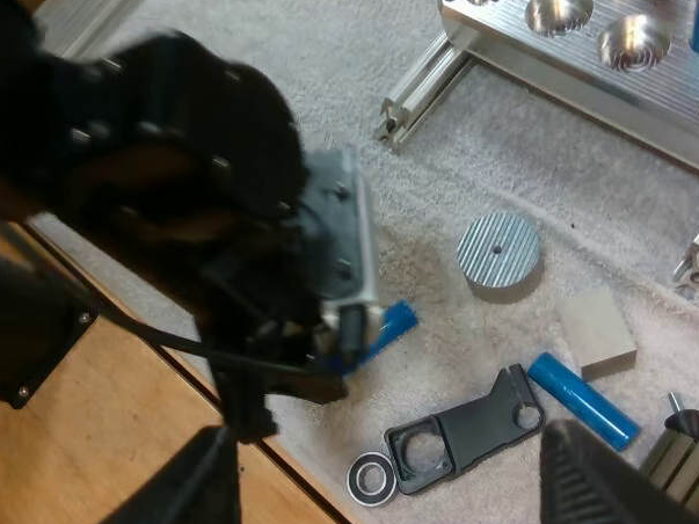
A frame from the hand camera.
the point at 74,79 observed depth = 24 cm
the point at 277,344 range from camera = 32 cm
far object the point at 597,154 vs the point at 81,254 = The point at 81,254
the point at 485,41 observed depth = 47 cm
the point at 17,276 vs the point at 434,431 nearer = The point at 434,431
